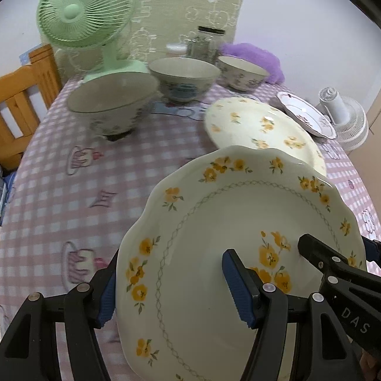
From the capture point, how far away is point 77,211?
0.17 metres

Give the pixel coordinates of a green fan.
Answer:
(85, 26)

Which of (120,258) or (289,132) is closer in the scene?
(120,258)

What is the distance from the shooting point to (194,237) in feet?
0.39

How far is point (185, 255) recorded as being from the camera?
112mm

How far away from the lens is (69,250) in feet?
0.48

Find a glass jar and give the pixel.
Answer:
[204,41]

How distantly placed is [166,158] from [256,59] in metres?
0.47

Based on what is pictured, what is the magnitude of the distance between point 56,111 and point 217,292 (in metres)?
0.41

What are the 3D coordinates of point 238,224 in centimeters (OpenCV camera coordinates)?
(3.7, 2.5, 13.3)

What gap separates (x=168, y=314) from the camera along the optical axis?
0.09 meters

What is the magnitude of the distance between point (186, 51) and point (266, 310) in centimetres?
51.9

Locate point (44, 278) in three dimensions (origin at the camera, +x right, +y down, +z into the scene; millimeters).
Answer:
(-148, 88, 123)

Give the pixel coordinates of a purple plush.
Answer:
(258,55)

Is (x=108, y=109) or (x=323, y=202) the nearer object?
(x=323, y=202)

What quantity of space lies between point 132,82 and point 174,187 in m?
0.21

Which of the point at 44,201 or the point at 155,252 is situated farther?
the point at 44,201

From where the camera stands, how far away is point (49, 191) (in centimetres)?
17.7

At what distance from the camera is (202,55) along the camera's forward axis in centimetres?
38.5

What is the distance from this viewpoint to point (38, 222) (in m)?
0.15
